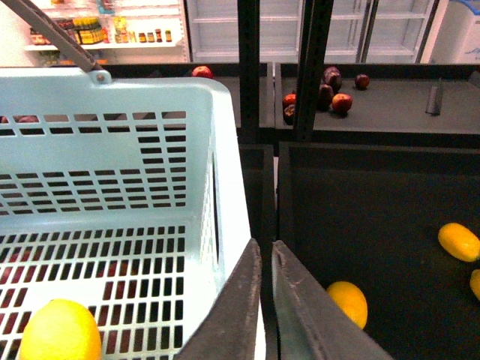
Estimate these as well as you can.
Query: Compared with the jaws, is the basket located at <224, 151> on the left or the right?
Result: left
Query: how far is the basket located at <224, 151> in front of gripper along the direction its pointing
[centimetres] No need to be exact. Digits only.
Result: 14
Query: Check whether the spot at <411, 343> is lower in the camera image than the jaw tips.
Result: yes
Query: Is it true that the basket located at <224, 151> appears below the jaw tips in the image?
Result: no
